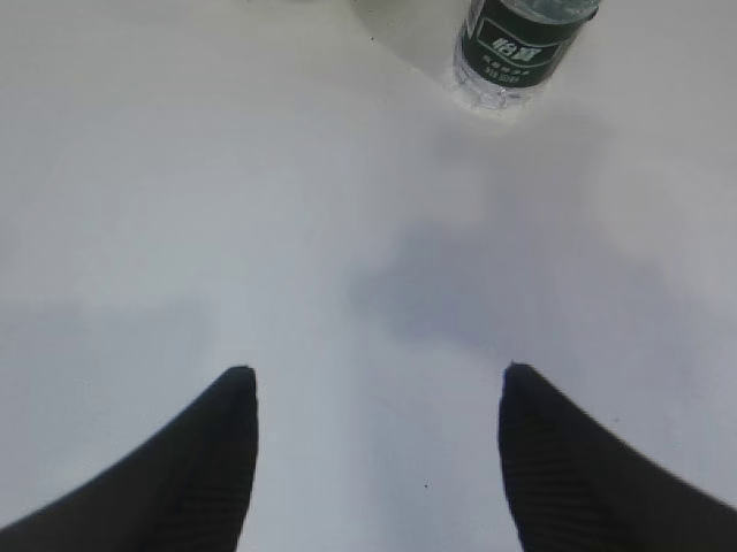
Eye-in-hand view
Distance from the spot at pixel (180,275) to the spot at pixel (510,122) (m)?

Best guess: 0.210 meters.

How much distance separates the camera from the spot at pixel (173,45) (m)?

Around 0.337 meters.

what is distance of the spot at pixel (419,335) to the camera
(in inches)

11.9 inches, roughly.

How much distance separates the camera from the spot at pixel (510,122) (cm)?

It's roughly 34.3 centimeters from the lens.

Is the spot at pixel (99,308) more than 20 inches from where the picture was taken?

no

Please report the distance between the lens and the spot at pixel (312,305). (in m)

I'd say 0.301 meters.

